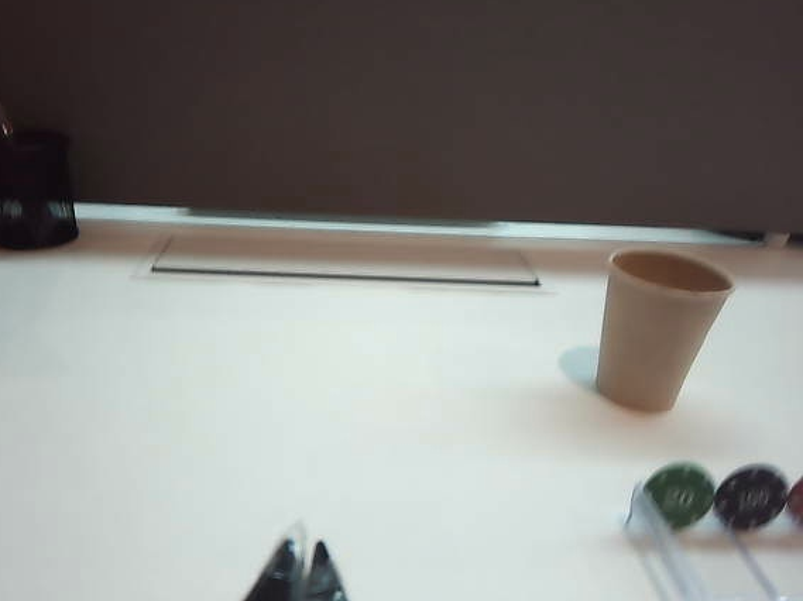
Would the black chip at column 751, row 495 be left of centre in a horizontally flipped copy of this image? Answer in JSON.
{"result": "yes"}
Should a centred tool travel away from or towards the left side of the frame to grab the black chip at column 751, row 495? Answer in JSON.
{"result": "away from"}
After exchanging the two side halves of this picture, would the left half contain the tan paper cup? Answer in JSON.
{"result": "yes"}
